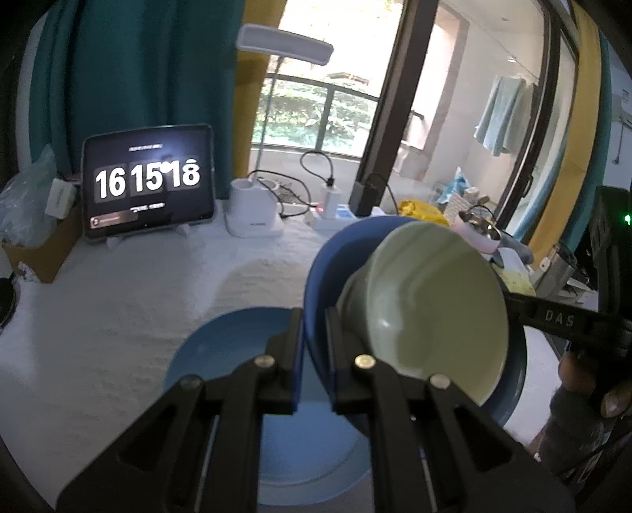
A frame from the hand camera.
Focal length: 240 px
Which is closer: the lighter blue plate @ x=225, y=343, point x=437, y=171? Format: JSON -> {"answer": "lighter blue plate @ x=225, y=343"}
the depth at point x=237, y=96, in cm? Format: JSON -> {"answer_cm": 33.7}
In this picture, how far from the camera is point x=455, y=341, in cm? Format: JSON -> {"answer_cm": 14.1}
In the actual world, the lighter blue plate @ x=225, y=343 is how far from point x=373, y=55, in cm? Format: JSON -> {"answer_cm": 229.7}
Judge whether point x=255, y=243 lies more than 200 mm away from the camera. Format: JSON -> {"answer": true}
